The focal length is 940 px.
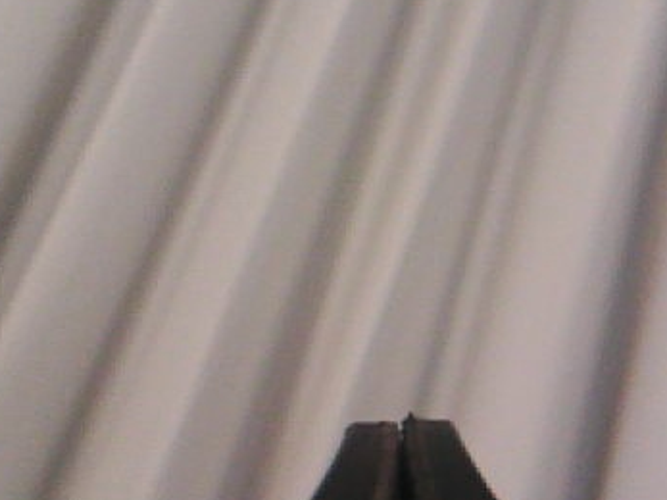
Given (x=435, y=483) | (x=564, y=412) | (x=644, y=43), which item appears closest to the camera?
(x=435, y=483)

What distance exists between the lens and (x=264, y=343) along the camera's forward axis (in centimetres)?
71.9

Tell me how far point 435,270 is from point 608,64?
0.702 feet

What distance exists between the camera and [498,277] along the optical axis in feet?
2.326

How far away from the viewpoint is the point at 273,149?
0.748 meters

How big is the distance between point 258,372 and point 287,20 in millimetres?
283

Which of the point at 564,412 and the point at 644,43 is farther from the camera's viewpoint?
the point at 644,43

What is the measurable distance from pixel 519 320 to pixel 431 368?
0.075 metres

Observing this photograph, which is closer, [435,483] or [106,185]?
[435,483]

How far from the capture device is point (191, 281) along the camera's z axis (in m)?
0.724

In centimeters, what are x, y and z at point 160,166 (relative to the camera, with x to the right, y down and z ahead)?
(-13.4, -6.5, 74.8)

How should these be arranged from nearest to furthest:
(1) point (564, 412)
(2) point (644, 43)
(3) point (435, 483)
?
(3) point (435, 483)
(1) point (564, 412)
(2) point (644, 43)

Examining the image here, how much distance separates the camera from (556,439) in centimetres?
66.7

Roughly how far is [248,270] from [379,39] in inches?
8.56

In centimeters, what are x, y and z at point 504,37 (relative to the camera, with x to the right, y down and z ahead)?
(13.9, -17.2, 76.4)

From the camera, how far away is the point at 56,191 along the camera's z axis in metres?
0.741

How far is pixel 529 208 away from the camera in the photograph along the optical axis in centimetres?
72.1

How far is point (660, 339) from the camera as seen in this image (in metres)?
0.683

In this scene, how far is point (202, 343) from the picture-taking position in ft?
2.316

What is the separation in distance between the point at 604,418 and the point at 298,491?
0.229m

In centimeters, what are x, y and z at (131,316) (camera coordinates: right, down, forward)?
(-15.1, 5.0, 72.5)

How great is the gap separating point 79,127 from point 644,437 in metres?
0.485

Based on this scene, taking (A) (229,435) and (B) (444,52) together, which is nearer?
(A) (229,435)
